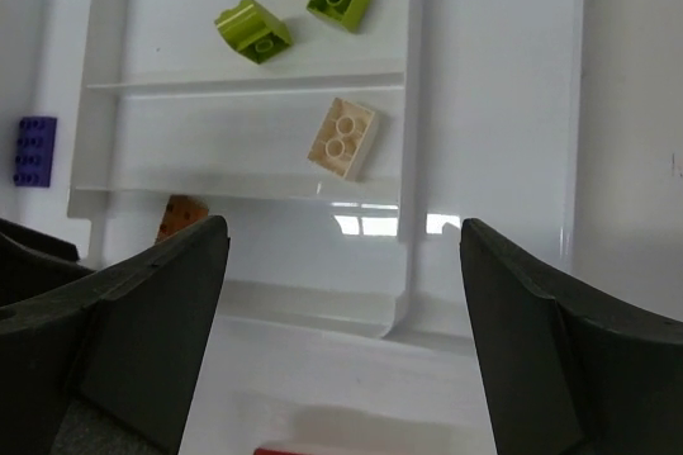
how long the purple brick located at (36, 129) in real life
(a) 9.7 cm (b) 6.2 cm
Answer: (b)
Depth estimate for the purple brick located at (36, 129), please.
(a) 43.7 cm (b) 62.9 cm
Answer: (a)
